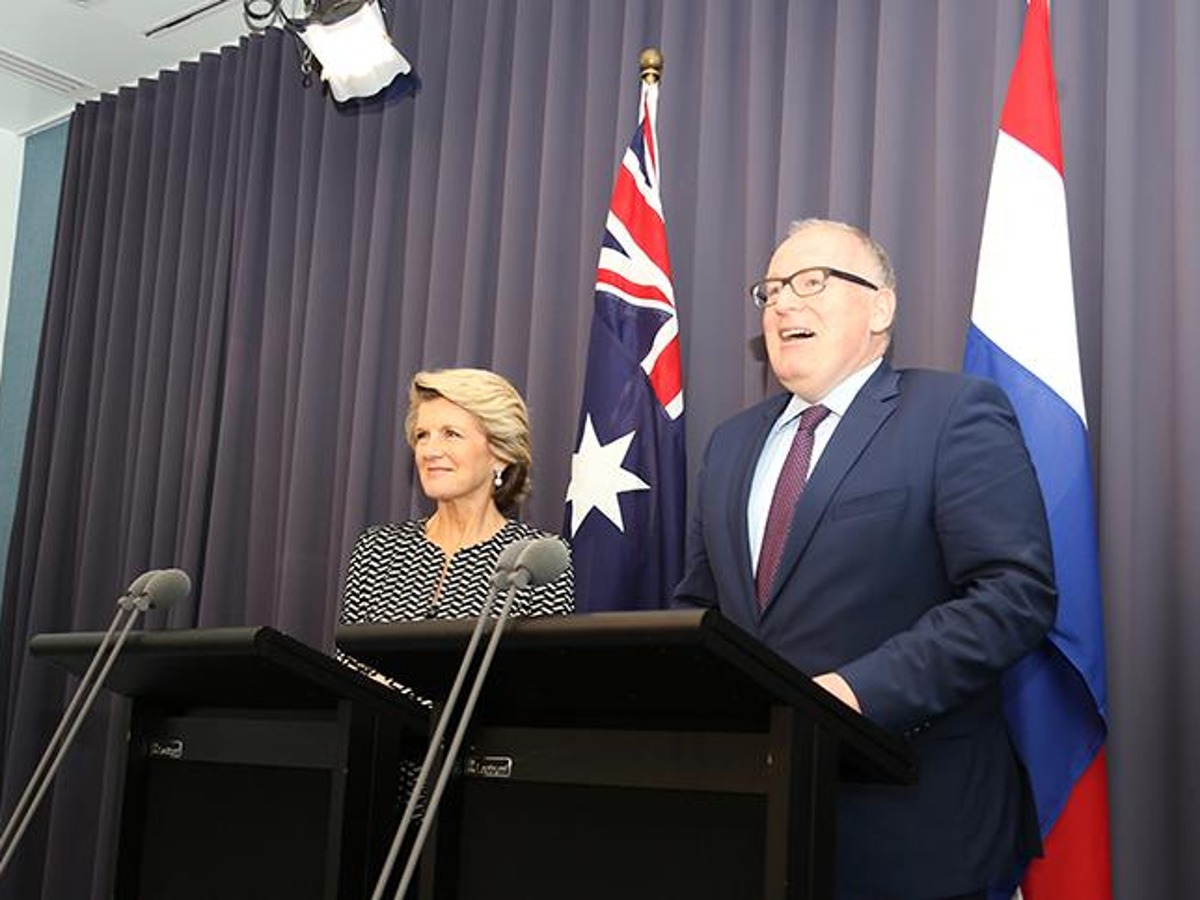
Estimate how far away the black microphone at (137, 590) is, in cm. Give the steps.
Edges: (146, 571), (146, 610)
Actual span parallel to the image plane ~ 5.8 cm
Apparent span = 610 - 571 = 39 px
Focal length ~ 1520 px
Depth = focal length * actual span / apparent span = 1520 * 5.8 / 39 = 226.1 cm
